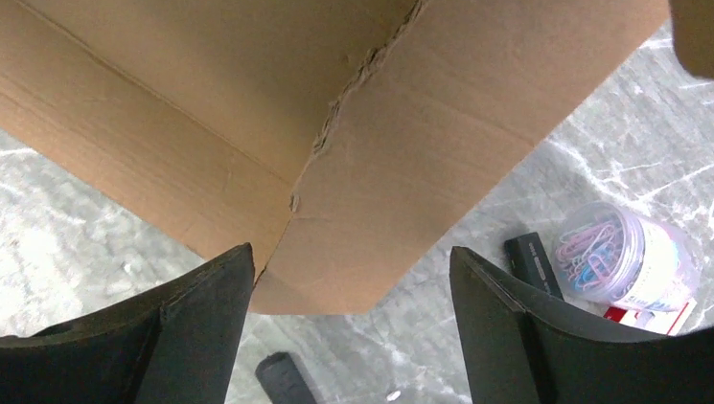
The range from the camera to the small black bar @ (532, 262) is 25 cm.
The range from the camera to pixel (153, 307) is 9 cm.
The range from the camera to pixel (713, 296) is 30 cm.
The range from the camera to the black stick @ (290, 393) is 20 cm.
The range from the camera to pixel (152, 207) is 20 cm.
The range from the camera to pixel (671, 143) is 32 cm.
